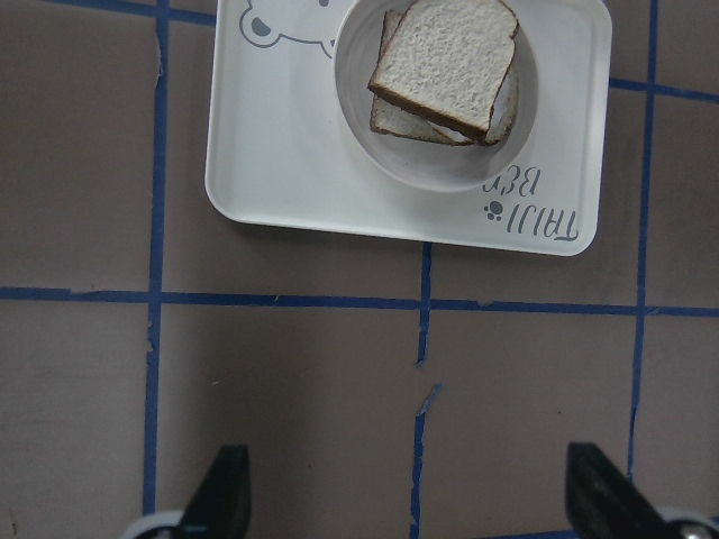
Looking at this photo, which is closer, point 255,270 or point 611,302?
point 255,270

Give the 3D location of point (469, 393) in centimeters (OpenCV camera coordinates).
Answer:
(10.2, 12.3, 50.9)

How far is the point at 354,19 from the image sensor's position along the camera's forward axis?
1.462 ft

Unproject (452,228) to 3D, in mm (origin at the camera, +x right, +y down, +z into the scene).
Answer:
(85, -39, 502)

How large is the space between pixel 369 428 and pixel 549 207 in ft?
0.931

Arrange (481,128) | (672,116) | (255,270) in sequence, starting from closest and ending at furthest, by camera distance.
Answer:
(481,128), (255,270), (672,116)

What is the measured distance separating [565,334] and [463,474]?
0.176 meters

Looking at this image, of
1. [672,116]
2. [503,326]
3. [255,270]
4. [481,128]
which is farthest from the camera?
[672,116]

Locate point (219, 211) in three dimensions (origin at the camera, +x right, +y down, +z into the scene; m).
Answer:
(-0.123, -0.048, 0.442)

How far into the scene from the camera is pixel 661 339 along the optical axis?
567mm

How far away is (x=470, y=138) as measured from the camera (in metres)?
0.483

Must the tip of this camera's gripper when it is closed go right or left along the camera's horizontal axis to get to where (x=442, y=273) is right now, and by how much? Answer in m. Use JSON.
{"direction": "right", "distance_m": 0.063}

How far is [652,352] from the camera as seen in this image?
564 millimetres

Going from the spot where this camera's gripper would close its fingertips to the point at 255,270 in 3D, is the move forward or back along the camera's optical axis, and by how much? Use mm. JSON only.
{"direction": "forward", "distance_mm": 298}

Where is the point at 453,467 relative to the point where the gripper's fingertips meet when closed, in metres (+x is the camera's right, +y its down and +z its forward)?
(0.075, 0.136, 0.346)

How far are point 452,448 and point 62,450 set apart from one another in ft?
1.128

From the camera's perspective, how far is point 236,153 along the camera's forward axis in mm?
451

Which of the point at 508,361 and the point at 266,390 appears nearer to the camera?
the point at 266,390

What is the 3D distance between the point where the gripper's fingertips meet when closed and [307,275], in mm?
320

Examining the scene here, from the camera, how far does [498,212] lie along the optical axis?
1.686 ft

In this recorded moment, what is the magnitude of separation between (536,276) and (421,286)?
124 mm

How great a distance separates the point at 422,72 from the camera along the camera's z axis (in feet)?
1.377

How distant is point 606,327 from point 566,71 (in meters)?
0.268

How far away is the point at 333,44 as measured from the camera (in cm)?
46.7

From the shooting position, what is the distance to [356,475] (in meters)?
0.484

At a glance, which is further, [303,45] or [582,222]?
[582,222]

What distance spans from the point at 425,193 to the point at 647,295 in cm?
27.6
